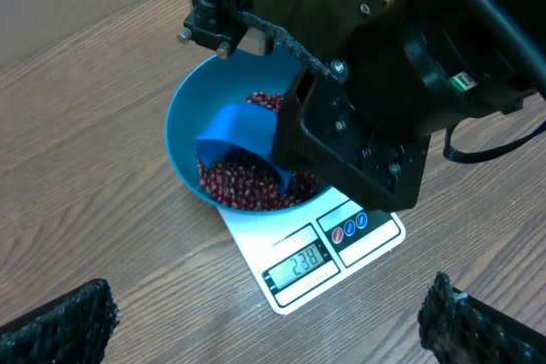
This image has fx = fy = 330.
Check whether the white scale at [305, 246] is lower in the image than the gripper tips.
No.

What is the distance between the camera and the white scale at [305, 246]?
About 323 millimeters.

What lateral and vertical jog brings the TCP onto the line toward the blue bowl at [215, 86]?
Left 57 millimeters; up 15 millimeters.

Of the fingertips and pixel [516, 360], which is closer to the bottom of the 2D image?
Pixel [516, 360].

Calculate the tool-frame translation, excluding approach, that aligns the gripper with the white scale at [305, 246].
Right 31 millimeters; down 126 millimeters.

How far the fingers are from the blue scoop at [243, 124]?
About 180 millimeters.

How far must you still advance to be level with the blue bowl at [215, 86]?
About 260 millimeters.

